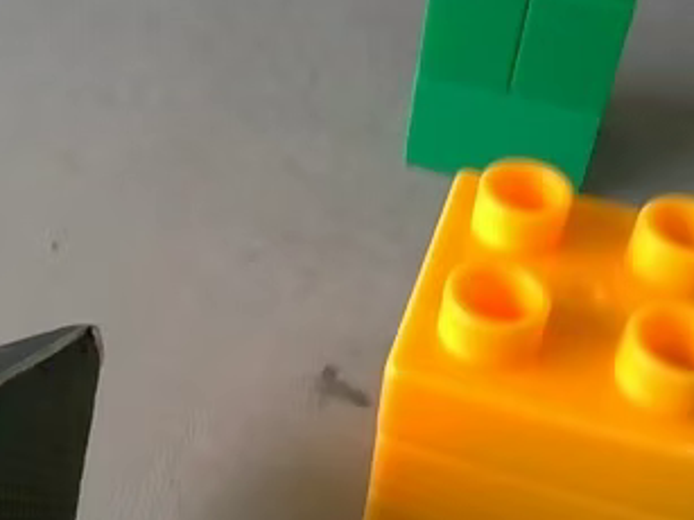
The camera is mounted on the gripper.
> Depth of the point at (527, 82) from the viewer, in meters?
0.149 meters
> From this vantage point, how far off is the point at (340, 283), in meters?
0.142 meters
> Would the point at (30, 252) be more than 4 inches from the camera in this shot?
yes
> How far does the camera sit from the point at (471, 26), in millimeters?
147 millimeters
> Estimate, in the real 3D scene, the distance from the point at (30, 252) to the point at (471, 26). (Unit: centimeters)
8.0 centimeters
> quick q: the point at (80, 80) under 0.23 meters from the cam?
yes
